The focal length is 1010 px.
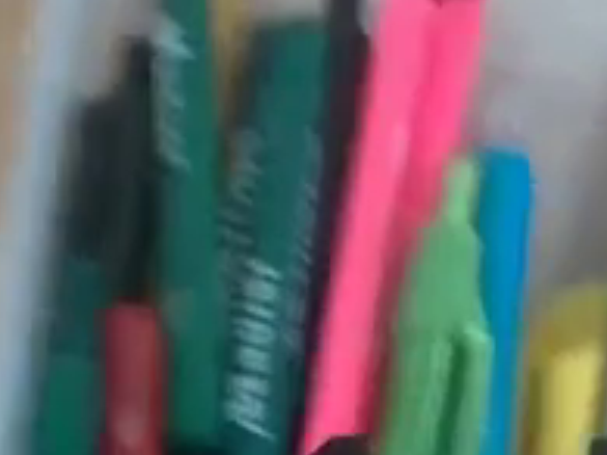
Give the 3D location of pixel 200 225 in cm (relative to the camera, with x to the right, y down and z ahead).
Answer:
(-1.4, 0.0, 14.3)

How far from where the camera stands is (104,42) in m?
0.160

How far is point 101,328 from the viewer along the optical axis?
0.138 metres

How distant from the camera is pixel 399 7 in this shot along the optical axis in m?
0.159

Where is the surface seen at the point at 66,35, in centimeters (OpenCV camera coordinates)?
(-3.5, -2.9, 15.9)

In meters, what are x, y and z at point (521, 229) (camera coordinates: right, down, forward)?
(0.034, 0.000, 0.153)

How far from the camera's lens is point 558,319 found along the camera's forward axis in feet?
0.523

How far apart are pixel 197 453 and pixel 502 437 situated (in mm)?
43

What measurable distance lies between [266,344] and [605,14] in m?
0.096

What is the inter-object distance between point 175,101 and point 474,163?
4.6 centimetres

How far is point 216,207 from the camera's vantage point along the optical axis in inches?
5.73

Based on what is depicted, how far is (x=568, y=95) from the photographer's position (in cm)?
17.9

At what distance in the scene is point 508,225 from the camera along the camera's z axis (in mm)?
153

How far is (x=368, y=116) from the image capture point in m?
0.153

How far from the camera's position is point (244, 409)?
13.4 centimetres

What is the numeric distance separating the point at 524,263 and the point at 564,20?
55mm
